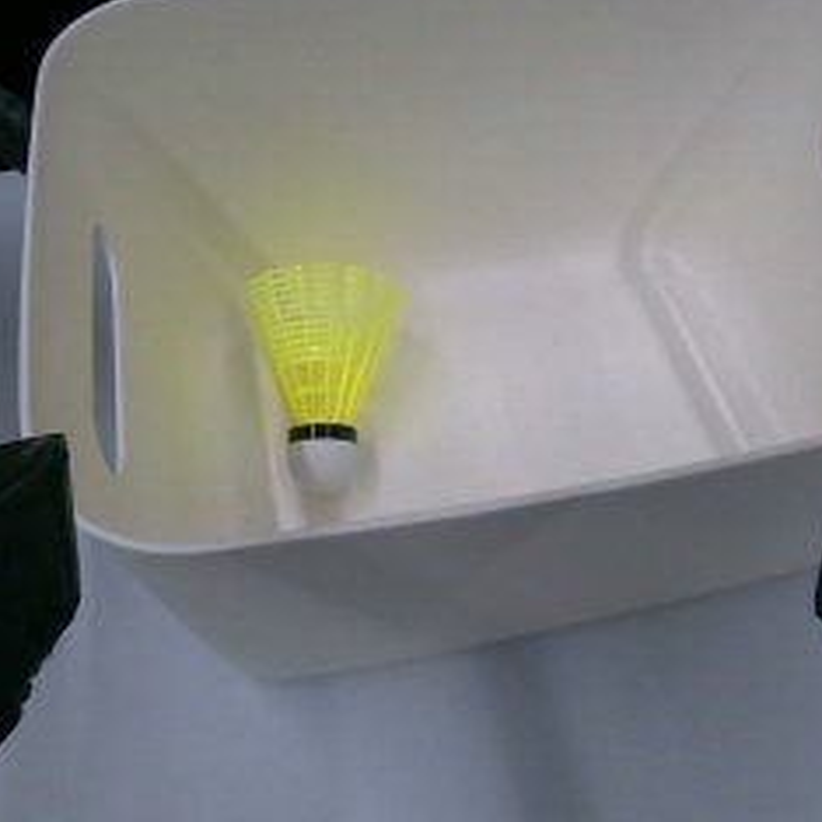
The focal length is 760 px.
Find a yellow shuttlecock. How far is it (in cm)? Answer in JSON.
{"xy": [323, 306], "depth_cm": 28.7}
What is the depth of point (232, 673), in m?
0.269
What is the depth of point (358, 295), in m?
0.290
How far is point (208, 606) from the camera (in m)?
0.176
